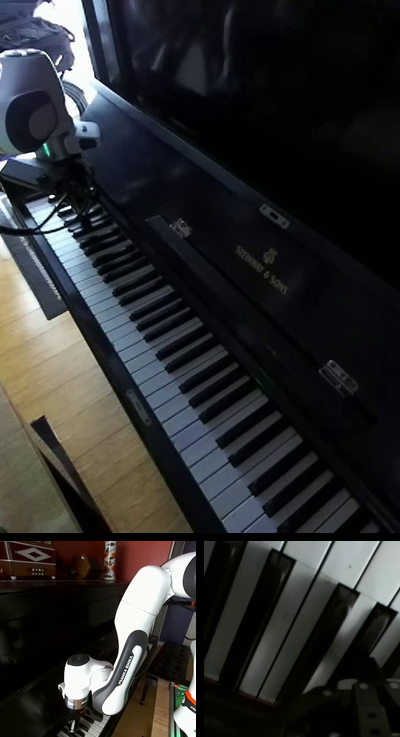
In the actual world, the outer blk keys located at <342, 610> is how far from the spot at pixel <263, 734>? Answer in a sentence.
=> In the real scene, the outer blk keys located at <342, 610> and the spot at pixel <263, 734> are separated by 86 mm, point to point.
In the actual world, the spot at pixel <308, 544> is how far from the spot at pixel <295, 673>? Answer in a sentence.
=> In the real scene, the spot at pixel <308, 544> and the spot at pixel <295, 673> are separated by 82 mm, point to point.
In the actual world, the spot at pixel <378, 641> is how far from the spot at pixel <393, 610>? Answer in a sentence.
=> In the real scene, the spot at pixel <378, 641> and the spot at pixel <393, 610> are separated by 21 mm, point to point.
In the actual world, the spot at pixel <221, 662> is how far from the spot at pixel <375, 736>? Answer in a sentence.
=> In the real scene, the spot at pixel <221, 662> and the spot at pixel <375, 736> are separated by 124 mm, point to point.
